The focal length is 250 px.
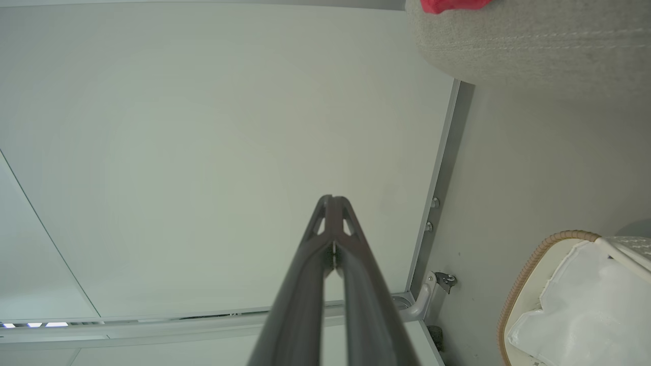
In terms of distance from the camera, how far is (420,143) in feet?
2.302

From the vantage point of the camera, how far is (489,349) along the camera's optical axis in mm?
635

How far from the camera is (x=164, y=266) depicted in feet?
2.674

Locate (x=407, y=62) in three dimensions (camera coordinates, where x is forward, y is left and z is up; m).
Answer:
(0.601, -0.200, 0.290)

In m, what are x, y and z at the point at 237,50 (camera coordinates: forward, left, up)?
(0.561, 0.198, 0.299)

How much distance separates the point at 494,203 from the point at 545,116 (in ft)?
0.757

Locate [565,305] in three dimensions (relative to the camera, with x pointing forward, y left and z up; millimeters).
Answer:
(368, -372, -190)

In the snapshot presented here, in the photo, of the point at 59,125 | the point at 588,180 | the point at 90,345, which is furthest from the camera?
the point at 90,345

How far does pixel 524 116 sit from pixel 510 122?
37mm

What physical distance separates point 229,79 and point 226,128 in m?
0.122

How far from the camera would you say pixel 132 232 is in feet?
2.433

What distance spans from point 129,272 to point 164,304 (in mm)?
183

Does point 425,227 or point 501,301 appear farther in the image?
point 425,227

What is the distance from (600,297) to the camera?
1.124 feet

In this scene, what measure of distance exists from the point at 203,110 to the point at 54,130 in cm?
37.5

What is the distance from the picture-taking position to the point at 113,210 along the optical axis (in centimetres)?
70.1

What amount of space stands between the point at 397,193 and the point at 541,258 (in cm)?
44.2

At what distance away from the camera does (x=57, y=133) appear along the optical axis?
591 millimetres

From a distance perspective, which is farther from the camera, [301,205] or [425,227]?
[425,227]

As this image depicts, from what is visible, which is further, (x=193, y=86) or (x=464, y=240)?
(x=464, y=240)

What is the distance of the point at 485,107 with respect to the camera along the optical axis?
0.639 meters

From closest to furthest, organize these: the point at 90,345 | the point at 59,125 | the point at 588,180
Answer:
the point at 588,180 < the point at 59,125 < the point at 90,345

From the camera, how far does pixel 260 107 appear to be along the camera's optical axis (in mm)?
622
